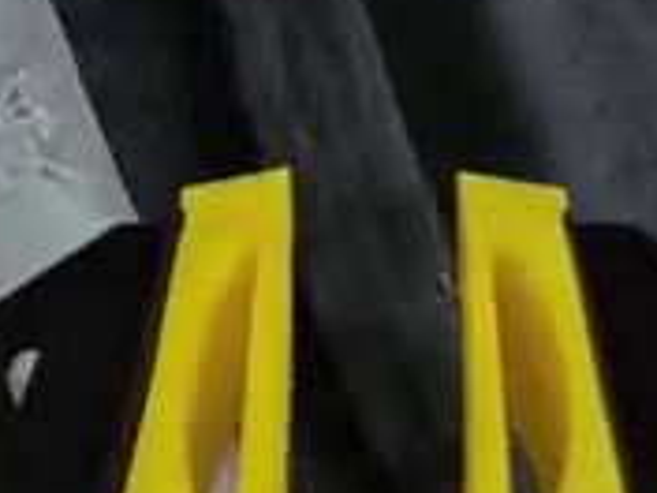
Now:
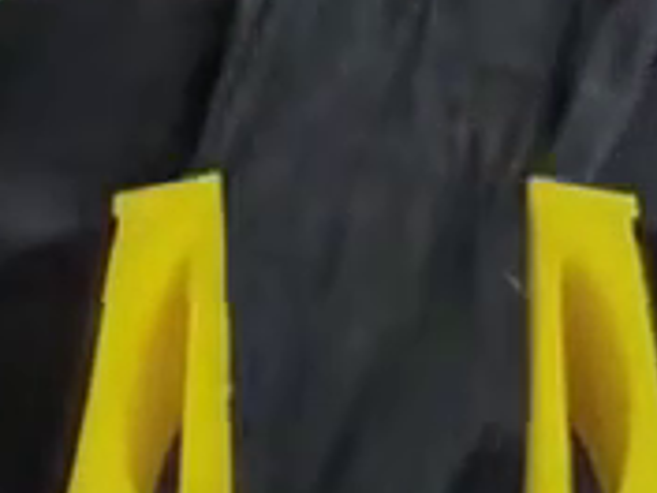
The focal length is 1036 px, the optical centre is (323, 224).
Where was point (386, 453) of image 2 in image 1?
out of view
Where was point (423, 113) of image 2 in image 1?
out of view
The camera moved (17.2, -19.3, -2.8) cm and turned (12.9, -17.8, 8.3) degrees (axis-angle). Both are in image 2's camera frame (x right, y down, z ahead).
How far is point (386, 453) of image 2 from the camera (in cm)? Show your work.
Match in image 1: out of view, so can't triangulate
Depth by eye ≈ 25.9 cm
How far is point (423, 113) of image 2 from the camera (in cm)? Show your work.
Match in image 1: out of view, so can't triangulate
Depth by eye ≈ 29.5 cm
